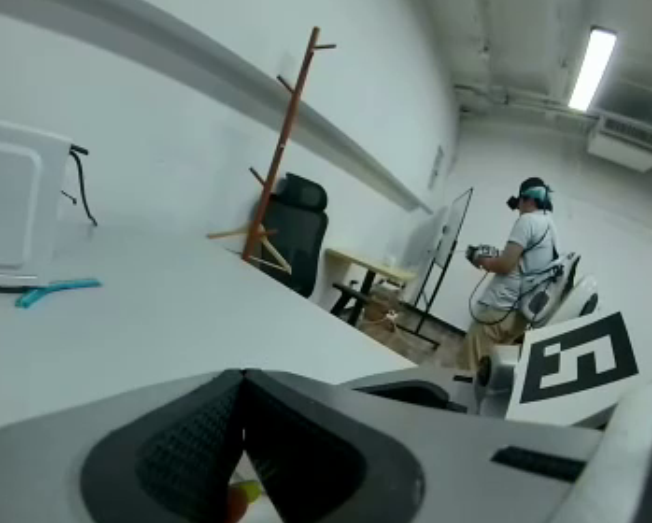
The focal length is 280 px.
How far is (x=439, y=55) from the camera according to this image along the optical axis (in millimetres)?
2596

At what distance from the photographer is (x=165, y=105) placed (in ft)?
2.77

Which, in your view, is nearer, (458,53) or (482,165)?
(458,53)

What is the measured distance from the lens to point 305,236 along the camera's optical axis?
1650 mm

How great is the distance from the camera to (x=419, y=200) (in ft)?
10.77

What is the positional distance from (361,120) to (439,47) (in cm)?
184.5

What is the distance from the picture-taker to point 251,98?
3.813 ft

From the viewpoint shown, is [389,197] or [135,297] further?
[389,197]

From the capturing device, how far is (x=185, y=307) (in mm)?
499

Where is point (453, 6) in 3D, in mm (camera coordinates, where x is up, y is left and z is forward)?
(2160, -1292, 1974)

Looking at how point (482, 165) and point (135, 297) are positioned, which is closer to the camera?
point (135, 297)

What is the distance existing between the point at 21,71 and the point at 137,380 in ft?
3.16

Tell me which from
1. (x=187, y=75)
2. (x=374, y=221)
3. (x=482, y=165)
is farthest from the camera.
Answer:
(x=482, y=165)

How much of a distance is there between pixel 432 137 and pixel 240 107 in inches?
99.96

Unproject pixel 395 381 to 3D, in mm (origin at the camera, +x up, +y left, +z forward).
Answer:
(-85, -51, 202)

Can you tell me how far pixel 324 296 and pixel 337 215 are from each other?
0.72 meters

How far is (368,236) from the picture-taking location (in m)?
2.77

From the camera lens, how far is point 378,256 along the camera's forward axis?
3176 mm

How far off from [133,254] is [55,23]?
2.640 ft

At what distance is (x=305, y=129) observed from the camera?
1542mm

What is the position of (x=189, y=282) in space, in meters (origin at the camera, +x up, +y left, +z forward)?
(-0.056, 0.316, 0.611)

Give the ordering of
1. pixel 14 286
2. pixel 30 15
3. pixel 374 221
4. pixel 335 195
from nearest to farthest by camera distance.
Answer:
pixel 14 286 < pixel 30 15 < pixel 335 195 < pixel 374 221

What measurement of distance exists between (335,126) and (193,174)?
0.88 meters
